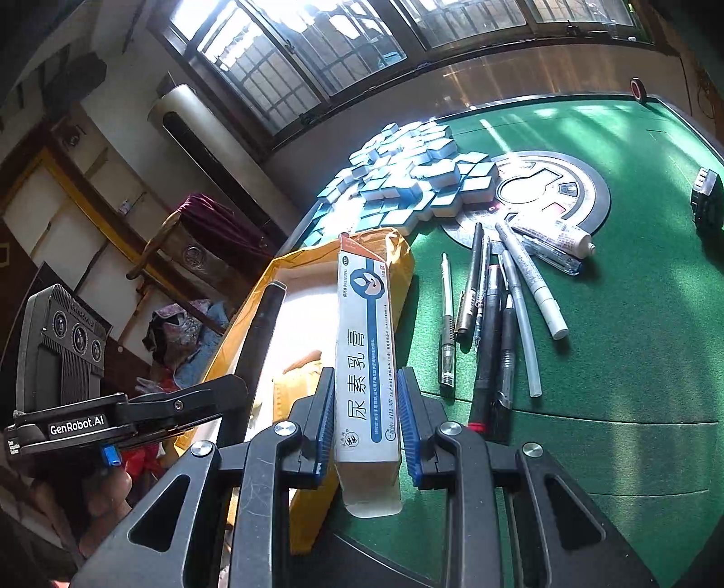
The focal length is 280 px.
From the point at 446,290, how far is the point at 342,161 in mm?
1564

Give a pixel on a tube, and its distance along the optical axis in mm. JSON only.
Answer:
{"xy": [554, 229], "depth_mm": 212}

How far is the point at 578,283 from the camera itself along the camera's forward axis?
18.4 centimetres

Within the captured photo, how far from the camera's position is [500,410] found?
160 mm

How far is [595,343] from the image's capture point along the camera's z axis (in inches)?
5.91

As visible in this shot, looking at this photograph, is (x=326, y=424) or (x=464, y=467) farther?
(x=326, y=424)

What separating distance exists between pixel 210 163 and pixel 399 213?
5.452 feet

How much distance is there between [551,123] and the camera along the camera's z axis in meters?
0.338

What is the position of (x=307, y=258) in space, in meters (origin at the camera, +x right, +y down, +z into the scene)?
(-0.078, -0.067, 0.379)

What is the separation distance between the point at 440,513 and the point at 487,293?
17.7cm

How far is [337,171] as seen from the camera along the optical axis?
5.258 ft

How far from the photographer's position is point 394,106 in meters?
1.157

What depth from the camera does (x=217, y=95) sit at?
4.444 ft

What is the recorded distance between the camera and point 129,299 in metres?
1.374

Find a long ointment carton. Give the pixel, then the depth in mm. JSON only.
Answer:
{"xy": [365, 344], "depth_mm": 122}

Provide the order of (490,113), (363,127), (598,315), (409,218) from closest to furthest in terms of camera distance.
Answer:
(598,315) < (409,218) < (490,113) < (363,127)

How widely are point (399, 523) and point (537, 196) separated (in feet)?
1.155

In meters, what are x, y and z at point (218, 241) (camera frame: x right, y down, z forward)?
(-0.606, -0.269, 1.030)

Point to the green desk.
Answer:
(634, 339)

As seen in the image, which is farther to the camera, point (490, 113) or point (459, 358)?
point (490, 113)
